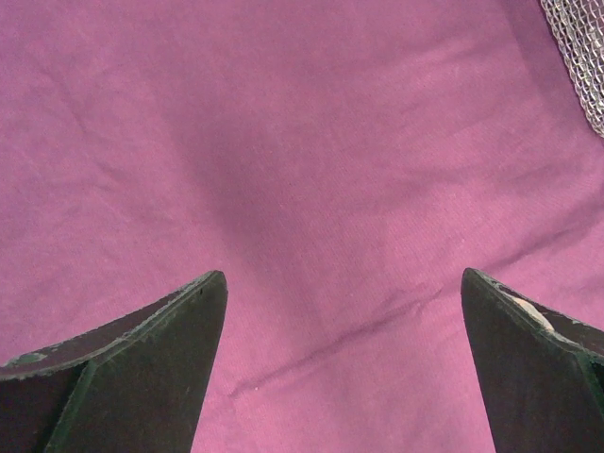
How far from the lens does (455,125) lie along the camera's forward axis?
265 millimetres

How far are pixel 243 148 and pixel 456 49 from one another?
15.5 centimetres

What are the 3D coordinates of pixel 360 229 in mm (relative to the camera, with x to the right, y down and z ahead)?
(40, 2, 271)

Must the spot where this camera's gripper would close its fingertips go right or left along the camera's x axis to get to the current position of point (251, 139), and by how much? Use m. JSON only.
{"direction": "left", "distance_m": 0.046}

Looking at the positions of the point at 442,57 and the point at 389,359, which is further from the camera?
the point at 389,359

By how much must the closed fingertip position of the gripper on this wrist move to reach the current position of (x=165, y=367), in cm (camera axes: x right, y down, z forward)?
(-4.8, 1.5, -4.5)

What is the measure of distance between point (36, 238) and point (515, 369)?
0.900 ft

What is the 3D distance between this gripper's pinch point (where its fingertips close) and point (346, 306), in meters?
0.133

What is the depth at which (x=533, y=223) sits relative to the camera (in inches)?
10.77

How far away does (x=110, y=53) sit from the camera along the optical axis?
10.03 inches

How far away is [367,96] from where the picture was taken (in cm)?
26.2

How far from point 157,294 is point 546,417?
0.783ft

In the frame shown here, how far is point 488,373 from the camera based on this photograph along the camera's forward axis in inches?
4.53

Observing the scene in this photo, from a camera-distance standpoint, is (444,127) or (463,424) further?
(463,424)

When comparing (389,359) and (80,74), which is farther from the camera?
(389,359)

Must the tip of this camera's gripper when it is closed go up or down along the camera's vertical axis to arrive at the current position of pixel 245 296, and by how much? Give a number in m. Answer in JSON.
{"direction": "down", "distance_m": 0.027}

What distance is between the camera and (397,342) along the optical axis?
0.280 meters

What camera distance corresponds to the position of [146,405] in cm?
9.4

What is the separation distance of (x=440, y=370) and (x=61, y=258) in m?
0.261

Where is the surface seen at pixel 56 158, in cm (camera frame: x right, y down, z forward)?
(-14.6, -4.1, 26.1)

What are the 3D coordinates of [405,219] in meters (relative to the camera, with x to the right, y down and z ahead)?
(0.070, -0.005, 0.271)

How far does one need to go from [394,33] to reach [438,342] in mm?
212

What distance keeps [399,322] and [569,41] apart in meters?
0.217

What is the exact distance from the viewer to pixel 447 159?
267 mm

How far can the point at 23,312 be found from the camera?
0.270 metres
